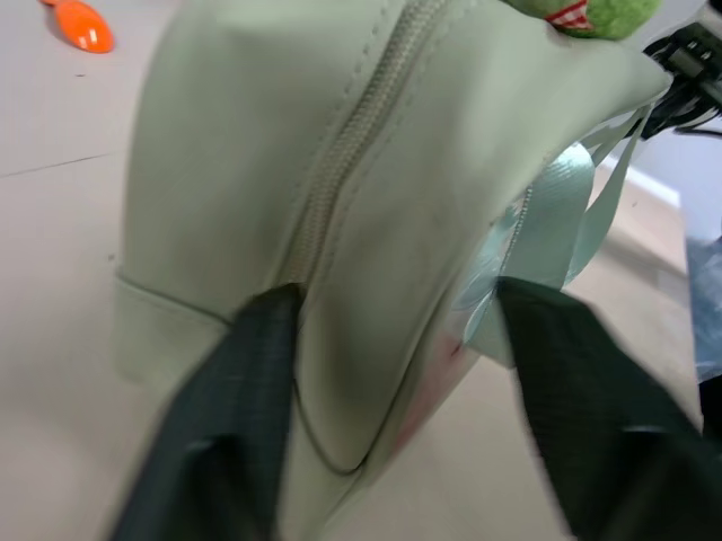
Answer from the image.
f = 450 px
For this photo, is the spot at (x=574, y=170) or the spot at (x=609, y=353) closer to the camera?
The spot at (x=609, y=353)
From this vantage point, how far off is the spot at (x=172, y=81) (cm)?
8.8 centimetres
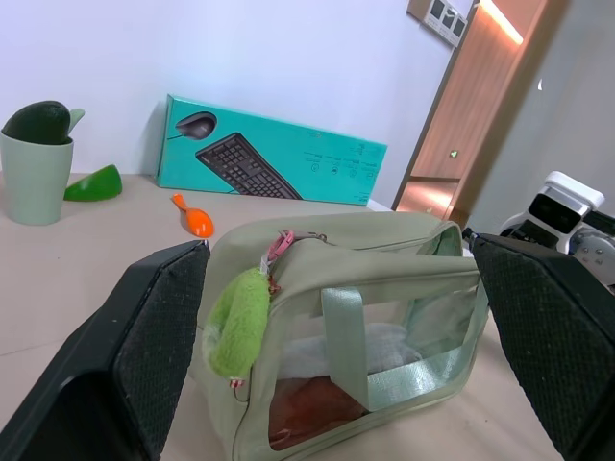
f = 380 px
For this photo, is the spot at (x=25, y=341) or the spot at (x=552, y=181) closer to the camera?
The spot at (x=25, y=341)
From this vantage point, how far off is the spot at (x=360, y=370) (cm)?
22.0 centimetres
